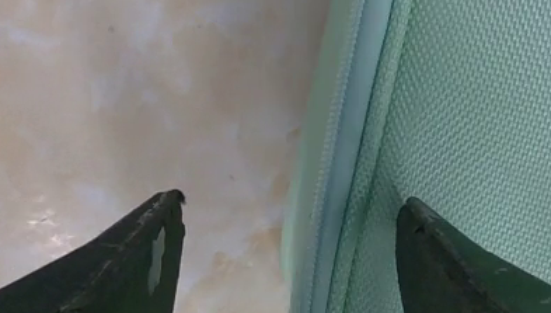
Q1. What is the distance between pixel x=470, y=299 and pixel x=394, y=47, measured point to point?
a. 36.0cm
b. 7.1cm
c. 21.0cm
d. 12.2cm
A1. b

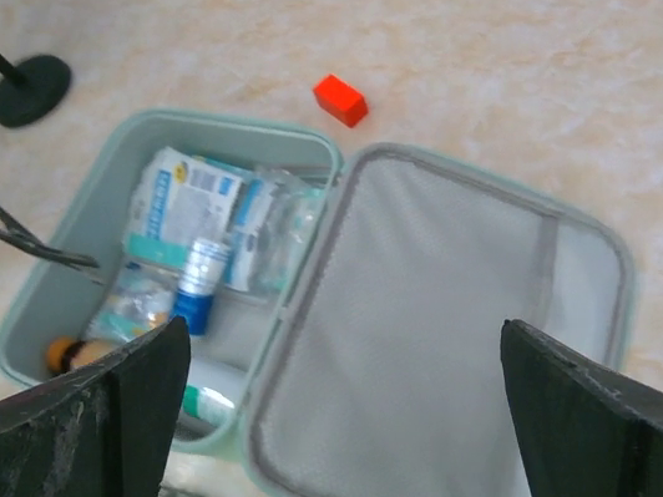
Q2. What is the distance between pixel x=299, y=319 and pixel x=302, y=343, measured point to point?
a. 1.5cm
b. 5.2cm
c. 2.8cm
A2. a

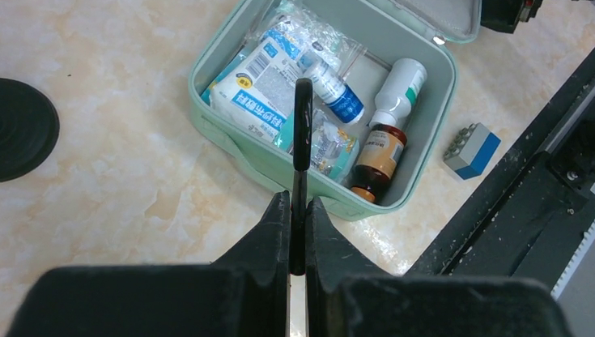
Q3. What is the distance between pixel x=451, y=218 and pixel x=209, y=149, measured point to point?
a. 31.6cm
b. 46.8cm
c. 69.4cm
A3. a

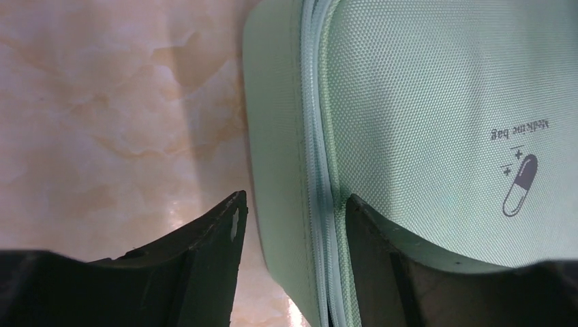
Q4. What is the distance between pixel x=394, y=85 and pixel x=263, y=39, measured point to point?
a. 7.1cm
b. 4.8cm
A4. a

